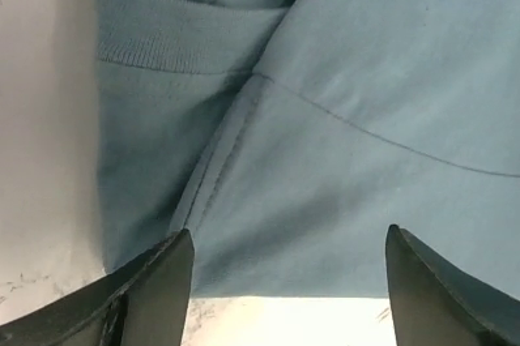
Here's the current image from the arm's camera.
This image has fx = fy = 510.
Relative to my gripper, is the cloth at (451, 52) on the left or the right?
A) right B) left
A
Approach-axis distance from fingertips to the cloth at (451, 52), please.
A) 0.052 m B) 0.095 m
B
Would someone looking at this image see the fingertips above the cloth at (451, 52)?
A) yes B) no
B
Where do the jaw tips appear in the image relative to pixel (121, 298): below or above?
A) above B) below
A
